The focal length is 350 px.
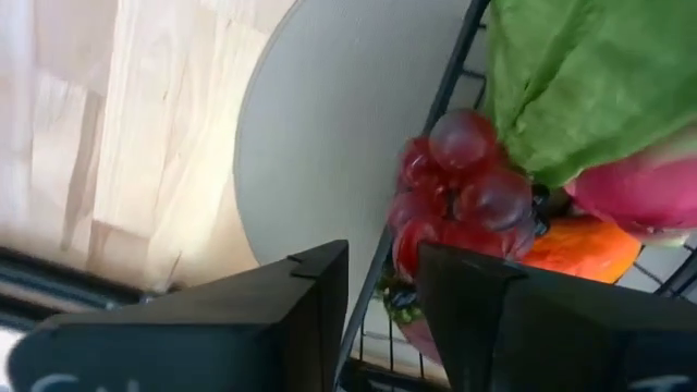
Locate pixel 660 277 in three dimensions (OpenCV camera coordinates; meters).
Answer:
(0.266, 0.067, 0.300)

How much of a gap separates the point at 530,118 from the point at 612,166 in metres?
0.10

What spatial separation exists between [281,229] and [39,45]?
0.20 metres

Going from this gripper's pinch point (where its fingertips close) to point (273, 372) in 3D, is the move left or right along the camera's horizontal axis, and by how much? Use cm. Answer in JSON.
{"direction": "left", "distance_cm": 1.8}

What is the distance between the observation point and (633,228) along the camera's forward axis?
191mm

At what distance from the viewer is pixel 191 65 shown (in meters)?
0.24

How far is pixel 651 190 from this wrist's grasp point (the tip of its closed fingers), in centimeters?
15.5

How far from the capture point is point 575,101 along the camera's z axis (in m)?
0.10

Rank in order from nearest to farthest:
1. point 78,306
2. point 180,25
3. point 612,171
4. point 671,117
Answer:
point 671,117
point 612,171
point 180,25
point 78,306

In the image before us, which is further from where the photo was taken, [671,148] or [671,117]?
[671,148]

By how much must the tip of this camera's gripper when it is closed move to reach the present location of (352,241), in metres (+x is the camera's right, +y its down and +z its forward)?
(-0.009, 0.015, 0.179)

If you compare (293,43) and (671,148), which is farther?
(293,43)

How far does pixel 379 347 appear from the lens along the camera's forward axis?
1.101 ft

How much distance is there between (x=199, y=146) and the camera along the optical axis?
0.847 feet

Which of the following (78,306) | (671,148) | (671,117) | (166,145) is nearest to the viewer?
(671,117)

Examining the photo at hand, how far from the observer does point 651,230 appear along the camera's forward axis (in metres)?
0.19

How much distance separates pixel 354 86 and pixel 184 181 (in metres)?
0.15

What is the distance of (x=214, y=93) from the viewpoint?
24.3cm

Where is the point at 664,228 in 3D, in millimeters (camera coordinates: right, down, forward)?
(163, 15, 181)

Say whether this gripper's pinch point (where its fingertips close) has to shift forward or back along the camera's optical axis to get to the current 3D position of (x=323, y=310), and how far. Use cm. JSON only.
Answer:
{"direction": "back", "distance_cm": 4.6}

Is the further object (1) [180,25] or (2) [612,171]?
(1) [180,25]

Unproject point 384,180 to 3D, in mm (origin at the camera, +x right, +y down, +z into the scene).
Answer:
(25, -14, 267)

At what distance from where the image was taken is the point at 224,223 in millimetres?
283

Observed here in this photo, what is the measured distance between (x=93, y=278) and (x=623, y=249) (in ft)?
1.34

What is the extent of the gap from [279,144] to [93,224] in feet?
0.56

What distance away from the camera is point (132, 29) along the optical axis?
227 millimetres

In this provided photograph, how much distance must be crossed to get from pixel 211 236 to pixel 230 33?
15.5 centimetres
